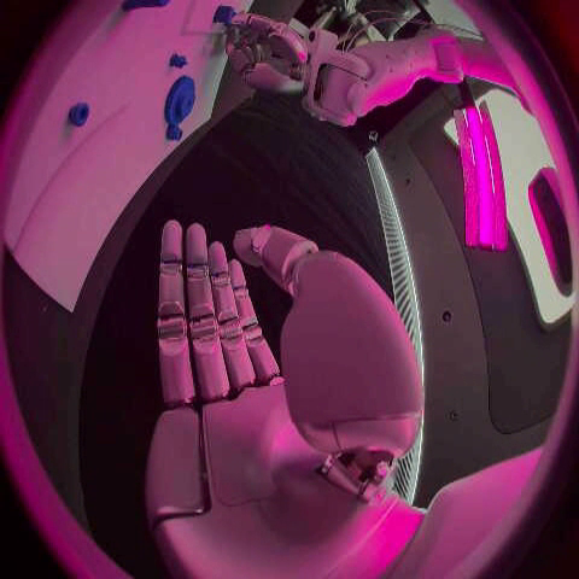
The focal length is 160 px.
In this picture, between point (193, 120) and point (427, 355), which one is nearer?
point (193, 120)

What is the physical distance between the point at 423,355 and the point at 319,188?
5.099 feet

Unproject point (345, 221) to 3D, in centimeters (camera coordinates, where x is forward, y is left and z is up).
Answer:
(134.6, -53.0, 47.6)

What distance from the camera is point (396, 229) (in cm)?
174.3

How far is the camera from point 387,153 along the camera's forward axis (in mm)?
1972

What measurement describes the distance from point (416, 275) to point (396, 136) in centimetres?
188.4

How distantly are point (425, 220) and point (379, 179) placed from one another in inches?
43.15

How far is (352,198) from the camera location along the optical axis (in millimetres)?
1564

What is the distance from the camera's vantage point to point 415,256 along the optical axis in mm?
1444

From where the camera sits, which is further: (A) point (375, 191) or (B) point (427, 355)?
(A) point (375, 191)

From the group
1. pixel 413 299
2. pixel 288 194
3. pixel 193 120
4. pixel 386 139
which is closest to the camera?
pixel 193 120

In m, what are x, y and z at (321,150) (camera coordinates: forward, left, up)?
(1.465, -0.376, 1.168)

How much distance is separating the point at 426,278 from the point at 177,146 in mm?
1940

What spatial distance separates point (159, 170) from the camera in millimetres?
201

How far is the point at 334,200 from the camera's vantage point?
1327 mm

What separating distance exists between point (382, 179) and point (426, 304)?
169.4 centimetres

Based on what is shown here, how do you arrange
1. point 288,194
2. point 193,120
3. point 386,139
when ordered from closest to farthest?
point 193,120
point 288,194
point 386,139

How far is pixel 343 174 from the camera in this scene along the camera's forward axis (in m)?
1.592

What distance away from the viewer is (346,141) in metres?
2.048

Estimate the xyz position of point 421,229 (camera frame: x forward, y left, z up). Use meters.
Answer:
(1.389, -1.502, 0.518)

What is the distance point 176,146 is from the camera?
215mm

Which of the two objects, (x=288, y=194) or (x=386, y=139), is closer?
(x=288, y=194)

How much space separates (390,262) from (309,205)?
130.0cm
